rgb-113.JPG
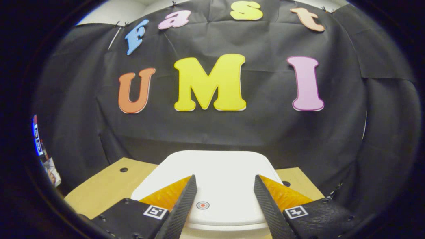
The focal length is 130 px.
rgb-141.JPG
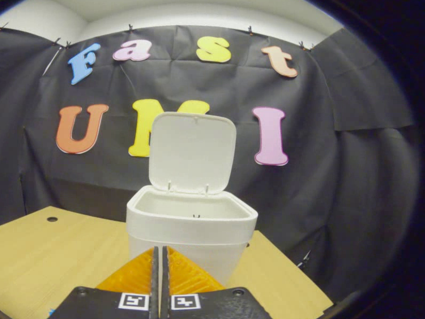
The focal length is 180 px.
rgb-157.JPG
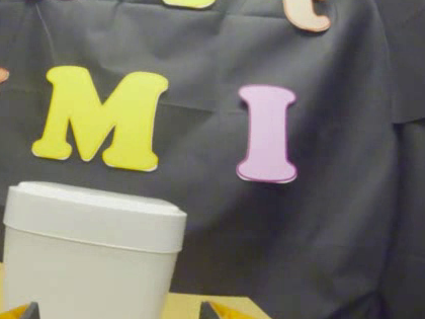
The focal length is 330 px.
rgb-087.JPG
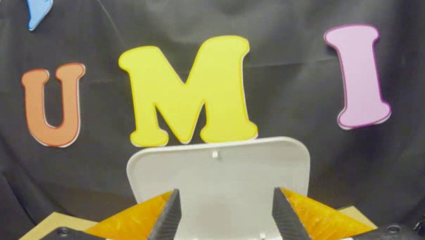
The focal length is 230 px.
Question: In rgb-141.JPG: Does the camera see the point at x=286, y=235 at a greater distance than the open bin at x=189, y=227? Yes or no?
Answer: Yes

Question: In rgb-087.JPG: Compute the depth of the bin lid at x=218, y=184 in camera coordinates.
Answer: ~0.224 metres

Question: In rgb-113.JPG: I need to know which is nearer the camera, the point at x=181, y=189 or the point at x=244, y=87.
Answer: The point at x=181, y=189

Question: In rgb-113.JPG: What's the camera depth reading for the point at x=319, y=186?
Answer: ~0.488 metres

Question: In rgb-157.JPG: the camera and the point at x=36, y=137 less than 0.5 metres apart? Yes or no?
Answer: No

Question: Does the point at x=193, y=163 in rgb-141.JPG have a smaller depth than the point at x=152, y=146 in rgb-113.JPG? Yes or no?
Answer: Yes

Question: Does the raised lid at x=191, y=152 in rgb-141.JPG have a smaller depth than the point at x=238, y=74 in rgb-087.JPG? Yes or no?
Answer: Yes

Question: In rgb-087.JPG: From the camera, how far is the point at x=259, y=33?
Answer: ~0.526 metres

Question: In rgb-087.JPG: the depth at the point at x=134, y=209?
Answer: ~0.116 metres

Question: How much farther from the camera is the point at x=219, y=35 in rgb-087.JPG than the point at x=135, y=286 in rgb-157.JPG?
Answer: 0.236 metres

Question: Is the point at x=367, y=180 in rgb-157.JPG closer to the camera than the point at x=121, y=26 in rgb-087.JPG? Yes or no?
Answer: No

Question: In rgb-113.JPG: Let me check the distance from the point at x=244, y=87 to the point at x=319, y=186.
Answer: ~0.812 metres

